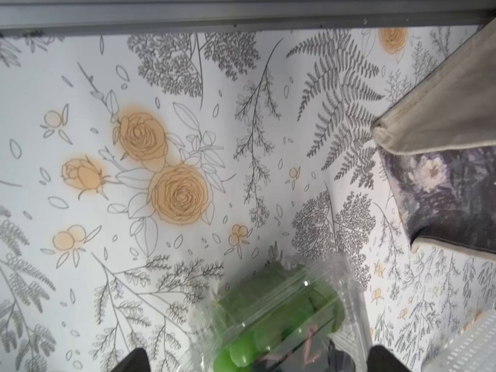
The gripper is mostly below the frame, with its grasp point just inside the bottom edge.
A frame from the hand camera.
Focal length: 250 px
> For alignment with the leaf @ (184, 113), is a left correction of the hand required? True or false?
True.
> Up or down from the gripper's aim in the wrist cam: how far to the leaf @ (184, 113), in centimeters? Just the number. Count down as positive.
-7.1
